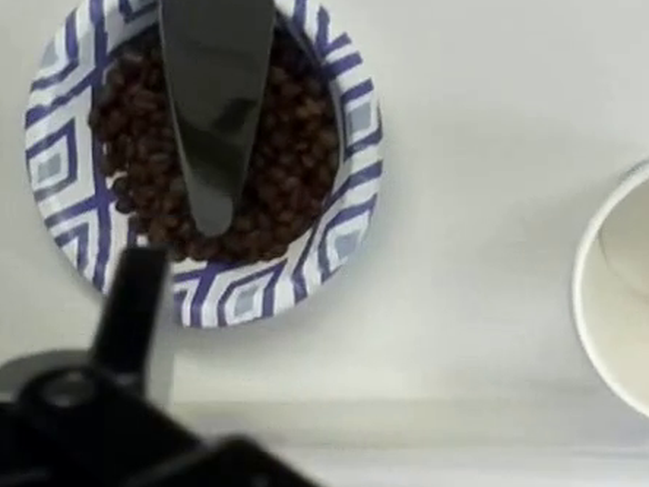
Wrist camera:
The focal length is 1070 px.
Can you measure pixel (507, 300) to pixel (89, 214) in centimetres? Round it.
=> 18 centimeters
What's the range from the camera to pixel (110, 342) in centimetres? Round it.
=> 13 centimeters
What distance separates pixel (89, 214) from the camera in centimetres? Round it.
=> 46 centimeters
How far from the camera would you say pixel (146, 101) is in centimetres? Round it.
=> 45 centimeters
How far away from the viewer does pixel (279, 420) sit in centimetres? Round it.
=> 46 centimeters
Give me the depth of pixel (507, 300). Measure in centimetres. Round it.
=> 46 centimeters
